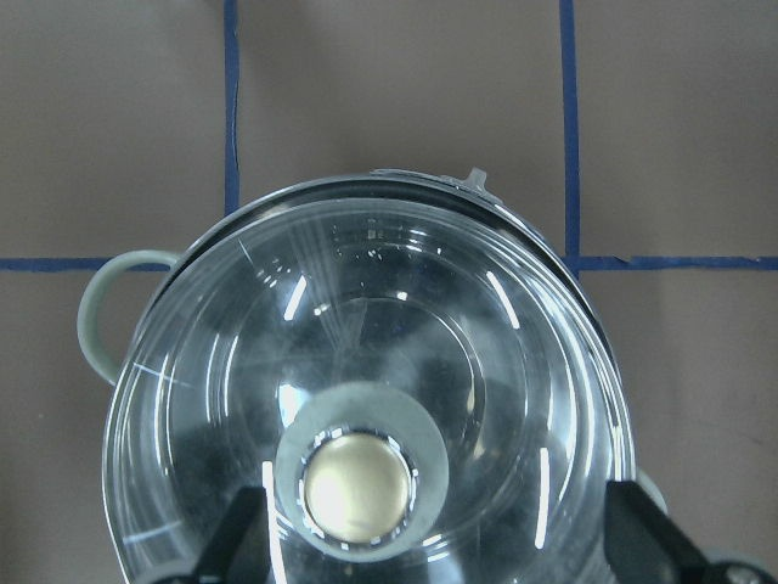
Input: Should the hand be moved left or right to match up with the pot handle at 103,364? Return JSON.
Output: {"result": "left"}
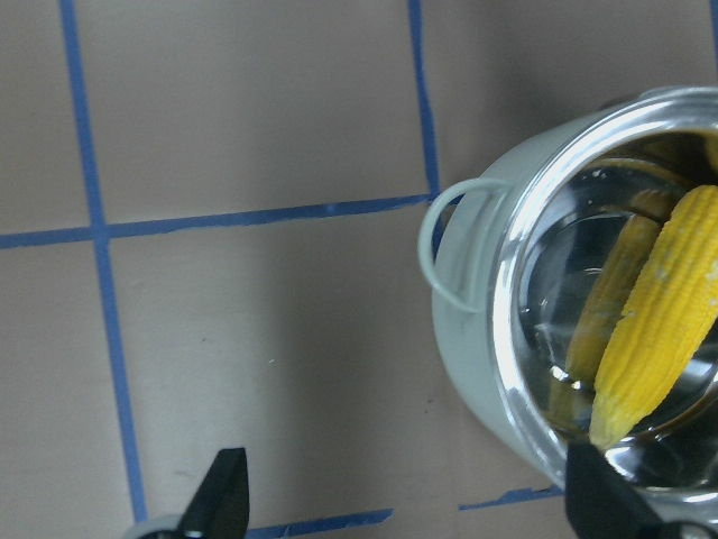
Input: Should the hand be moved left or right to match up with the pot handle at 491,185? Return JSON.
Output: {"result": "right"}
